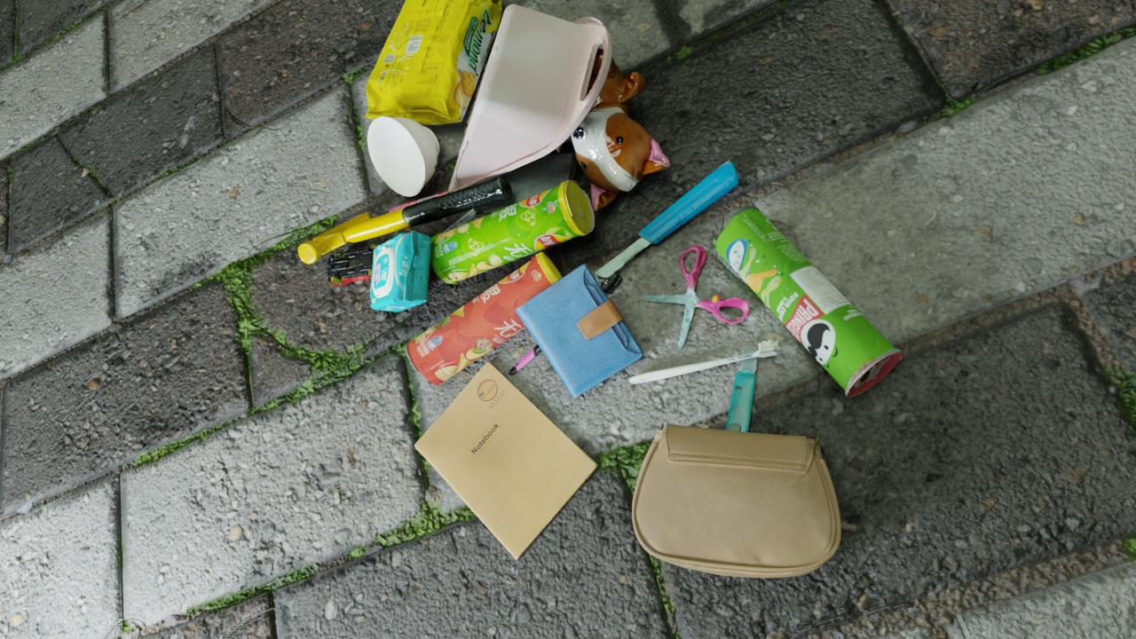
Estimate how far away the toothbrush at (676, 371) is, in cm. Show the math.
Opposite edges: (630, 378), (778, 346)
True size parallel to the image plane: about 17.6 cm
Apparent size = sqrt((778 - 630)^2 + (378 - 346)^2) = 151 px
Focal length: about 810 px
Depth = focal length * true size / apparent size = 810 * 17.6 / 151 = 94.4 cm
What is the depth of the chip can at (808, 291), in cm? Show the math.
Opposite edges: (725, 224), (881, 380)
True size parallel to the image plane: about 24.3 cm
Apparent size = sqrt((881 - 725)^2 + (380 - 224)^2) = 221 px
Depth = focal length * true size / apparent size = 810 * 24.3 / 221 = 89.1 cm
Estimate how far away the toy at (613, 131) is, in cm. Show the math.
Opposite edges: (614, 62), (595, 210)
True size parallel to the image plane: about 19.1 cm
Apparent size = sqrt((614 - 595)^2 + (210 - 62)^2) = 149 px
Depth = focal length * true size / apparent size = 810 * 19.1 / 149 = 103.8 cm
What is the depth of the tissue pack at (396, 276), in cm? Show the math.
Opposite edges: (400, 232), (400, 311)
True size parallel to the image plane: about 10.5 cm
Apparent size = 311 - 232 = 79 px
Depth = focal length * true size / apparent size = 810 * 10.5 / 79 = 107.7 cm
